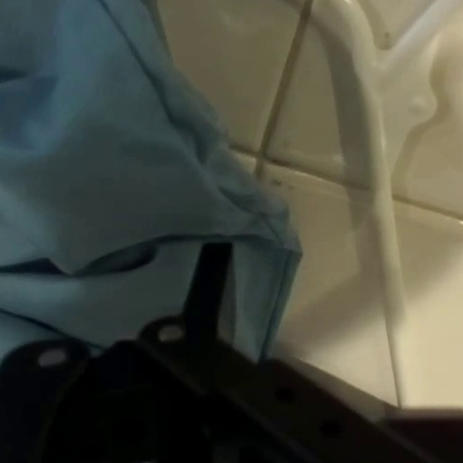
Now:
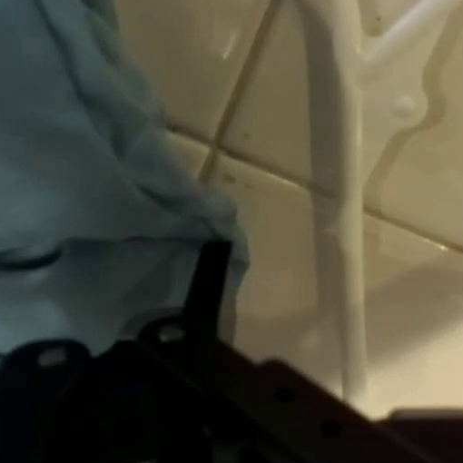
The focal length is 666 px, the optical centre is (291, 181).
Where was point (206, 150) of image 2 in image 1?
[254, 160]
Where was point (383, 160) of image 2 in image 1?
[404, 153]
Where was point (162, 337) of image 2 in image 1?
on the gripper
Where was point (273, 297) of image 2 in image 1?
[322, 283]
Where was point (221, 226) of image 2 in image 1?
[275, 221]
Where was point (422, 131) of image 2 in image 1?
[435, 124]
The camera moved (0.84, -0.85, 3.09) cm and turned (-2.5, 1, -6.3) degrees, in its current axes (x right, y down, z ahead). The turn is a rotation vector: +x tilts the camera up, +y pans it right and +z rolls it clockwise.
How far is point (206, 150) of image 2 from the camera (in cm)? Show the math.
Match in image 1: (254, 160)
Lens distortion: small
Corrected for the turn = (254, 160) rotated by (2.5, -1, 6.3) degrees = (246, 126)
Disparity in x = 246 - 206 = 40 px
Pixels from centre = 246 - 291 = -45 px
Depth = (focal length · move right - pixels from centre · move ahead) / disparity = (666 · 0.84 - (-45) · 3.09) / 40 = (559.44 - (-139.05)) / 40 = 698.49 / 40 = 17.5 cm
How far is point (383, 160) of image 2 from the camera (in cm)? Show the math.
Match in image 1: (404, 153)
Lens distortion: small
Corrected for the turn = (404, 153) rotated by (2.5, -1, 6.3) degrees = (396, 136)
Disparity in y = 136 - 160 = -24 px
Pixels from centre = 136 - 181 = -45 px
Depth = (focal length · move down - pixels from centre · move ahead) / disparity = (666 · (-0.85) - (-45) · 3.09) / (-24) = (-566.1 - (-139.05)) / (-24) = -427.05 / (-24) = 17.8 cm
